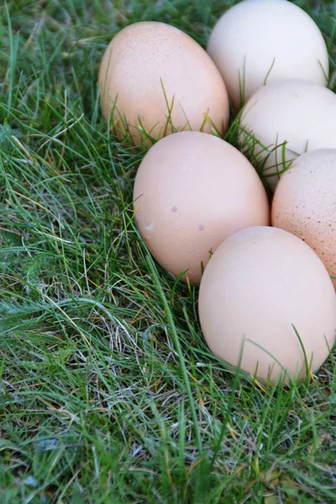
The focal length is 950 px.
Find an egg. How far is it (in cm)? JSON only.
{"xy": [194, 200], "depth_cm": 30.1}
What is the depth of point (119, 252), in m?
0.335
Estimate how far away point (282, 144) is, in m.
0.319
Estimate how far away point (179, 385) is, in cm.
29.3
